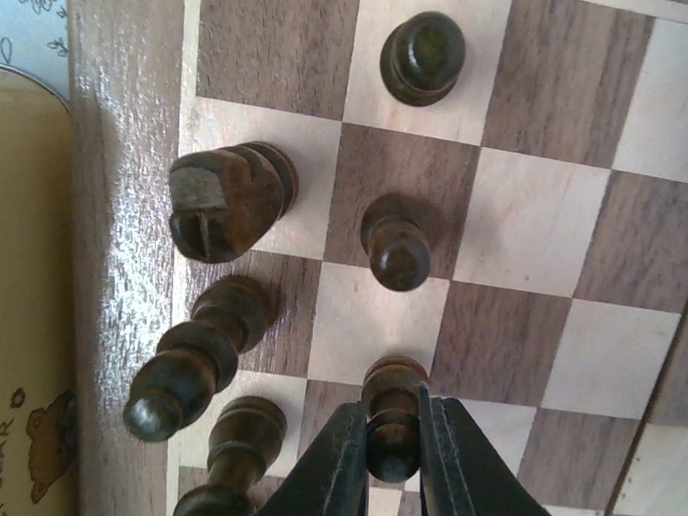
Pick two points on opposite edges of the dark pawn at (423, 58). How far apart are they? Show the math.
Actual size ≈ 1.2 cm
Edge pixels: (394, 29), (452, 87)
Apparent size = √((452 − 394)² + (87 − 29)²) = 82 px
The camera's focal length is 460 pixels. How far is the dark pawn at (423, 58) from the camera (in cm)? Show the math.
Depth = focal length × actual size / apparent size = 460 × 1.2 / 82 = 6.7 cm
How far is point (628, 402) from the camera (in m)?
0.119
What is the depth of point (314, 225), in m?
0.102
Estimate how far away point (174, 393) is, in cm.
7.0
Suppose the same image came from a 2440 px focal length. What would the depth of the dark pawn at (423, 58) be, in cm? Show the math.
Depth = focal length × actual size / apparent size = 2440 × 1.2 / 82 = 35.7 cm
